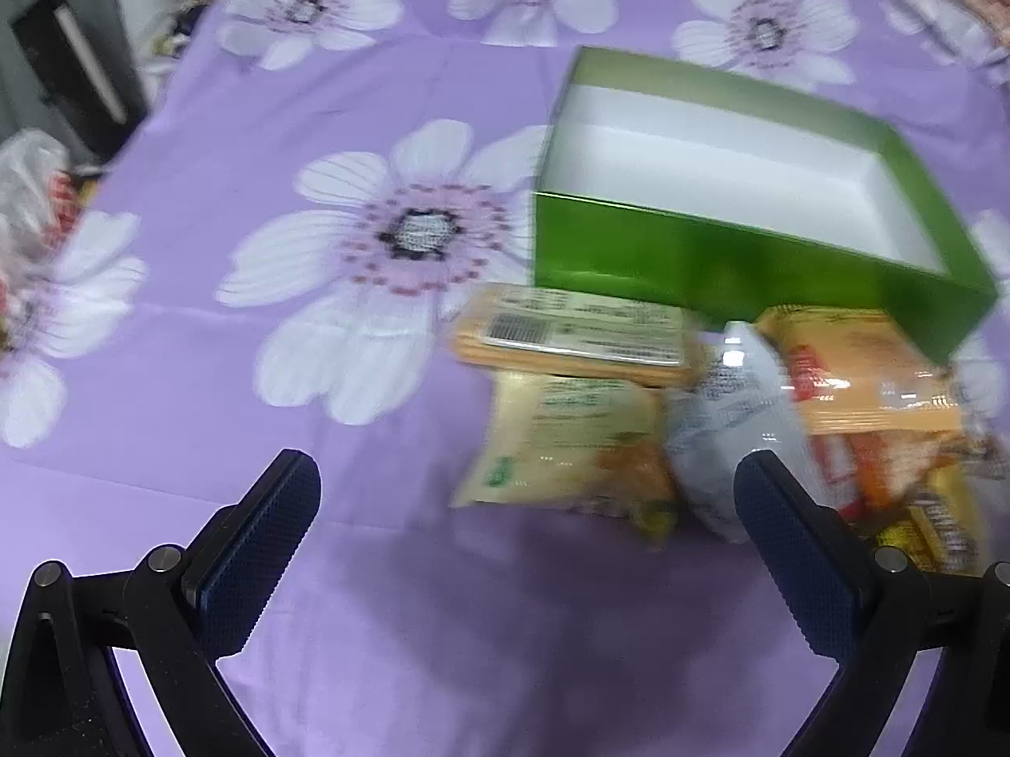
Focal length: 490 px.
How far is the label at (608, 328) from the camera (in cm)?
21.5
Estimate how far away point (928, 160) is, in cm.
40.0
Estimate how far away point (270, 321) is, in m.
0.238
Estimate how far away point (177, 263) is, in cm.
25.9
